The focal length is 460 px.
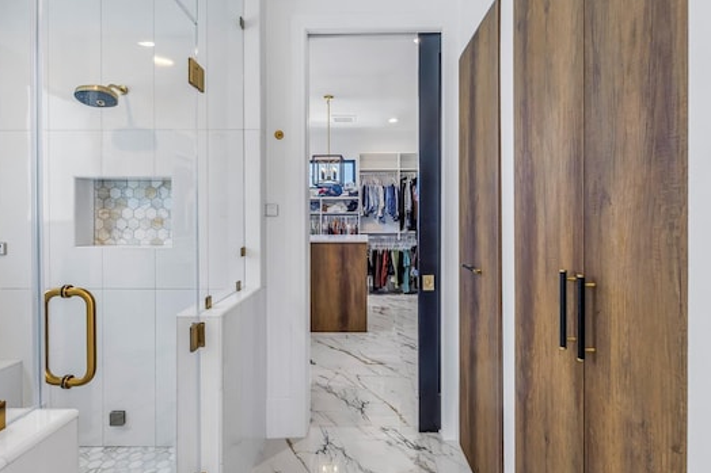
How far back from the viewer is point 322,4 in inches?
101

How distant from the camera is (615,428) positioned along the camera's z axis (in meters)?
0.95

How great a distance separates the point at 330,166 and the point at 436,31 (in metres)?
5.28

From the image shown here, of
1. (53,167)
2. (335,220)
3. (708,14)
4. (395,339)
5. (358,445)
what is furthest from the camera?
(335,220)

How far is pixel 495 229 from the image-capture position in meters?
1.81

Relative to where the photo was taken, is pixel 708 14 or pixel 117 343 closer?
pixel 708 14

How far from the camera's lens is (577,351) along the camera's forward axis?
3.62 feet

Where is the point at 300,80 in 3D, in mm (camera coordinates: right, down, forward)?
(-304, -862, 2575)

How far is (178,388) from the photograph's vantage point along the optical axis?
1.56 metres

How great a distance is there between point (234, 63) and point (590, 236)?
1.85 m

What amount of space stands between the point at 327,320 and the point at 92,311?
3848mm

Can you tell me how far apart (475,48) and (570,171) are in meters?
1.17

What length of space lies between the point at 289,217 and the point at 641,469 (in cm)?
202

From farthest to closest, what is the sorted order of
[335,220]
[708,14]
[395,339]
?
[335,220] > [395,339] > [708,14]

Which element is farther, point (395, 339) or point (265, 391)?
point (395, 339)

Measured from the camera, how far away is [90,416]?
4.06ft

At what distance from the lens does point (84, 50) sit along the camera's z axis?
4.05ft

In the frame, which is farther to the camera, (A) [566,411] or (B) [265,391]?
(B) [265,391]

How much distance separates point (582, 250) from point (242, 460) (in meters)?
1.66

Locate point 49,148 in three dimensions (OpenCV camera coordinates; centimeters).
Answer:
(-67, -19, 101)

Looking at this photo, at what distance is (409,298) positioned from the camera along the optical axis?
737 cm

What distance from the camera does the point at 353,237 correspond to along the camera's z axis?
16.6 ft

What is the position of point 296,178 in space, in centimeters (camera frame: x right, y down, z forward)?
(-33, -32, 258)
